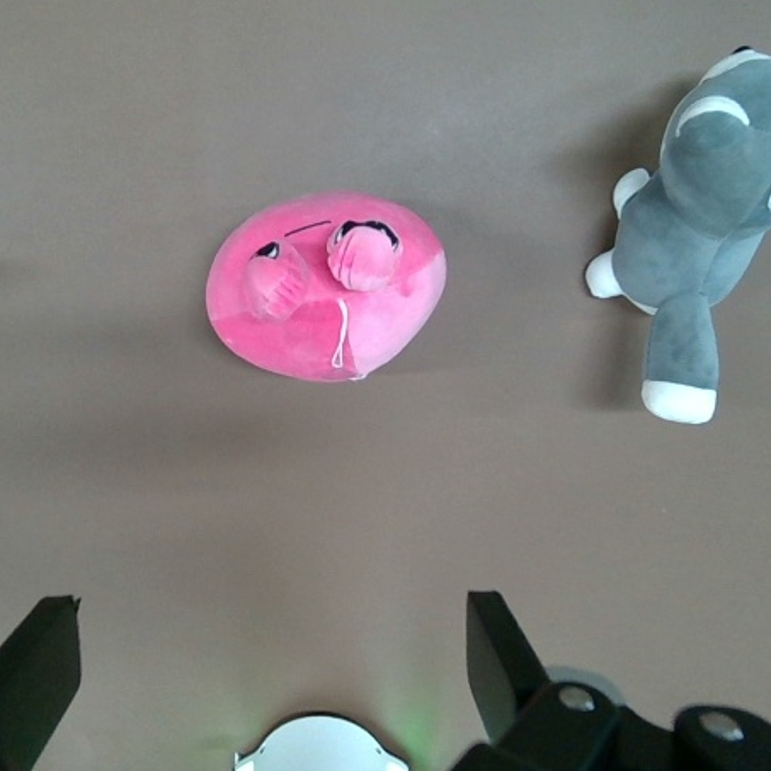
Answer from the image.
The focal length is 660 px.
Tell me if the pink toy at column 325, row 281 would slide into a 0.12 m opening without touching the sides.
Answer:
Nope
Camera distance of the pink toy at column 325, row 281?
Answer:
Roughly 448 mm.
